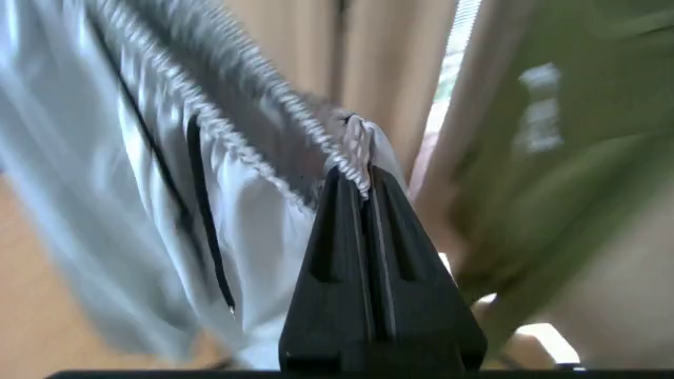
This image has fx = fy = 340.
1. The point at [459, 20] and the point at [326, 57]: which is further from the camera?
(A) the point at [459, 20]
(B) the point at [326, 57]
(B) the point at [326, 57]
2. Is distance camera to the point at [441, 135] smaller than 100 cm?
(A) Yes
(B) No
(A) Yes
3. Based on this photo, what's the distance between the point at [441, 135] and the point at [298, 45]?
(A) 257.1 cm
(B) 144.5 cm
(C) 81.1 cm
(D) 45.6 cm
(D) 45.6 cm
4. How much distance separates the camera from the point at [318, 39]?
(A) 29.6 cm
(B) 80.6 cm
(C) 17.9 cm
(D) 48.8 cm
(B) 80.6 cm
